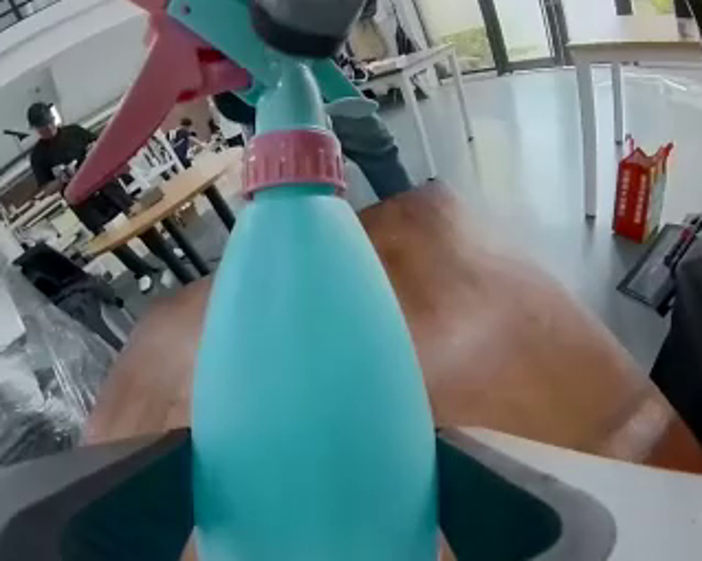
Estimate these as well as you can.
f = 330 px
Input: What depth does the camera see the point at (491, 64) at? Reply in plain English.
Output: Its depth is about 369.0 cm.
Input: Distance of the point at (315, 533) from the lens? Reply in plain English.
Output: It's roughly 7.6 cm from the lens.
Input: Which object, the point at (472, 273) or the point at (245, 445), has more distance to the camera? Reply in plain English.
Output: The point at (472, 273) is farther.
Input: nearer the camera? the point at (317, 419) or the point at (395, 278)
Reply in plain English.
Output: Looks like the point at (317, 419).
Input: I want to know how far the point at (229, 522) is from the camera. Reply in plain English.
Output: It's about 8.2 cm away.
Input: Report the point-to-point distance between the point at (229, 522) and the point at (491, 64). Reply in plain English.
Output: 495.2 cm
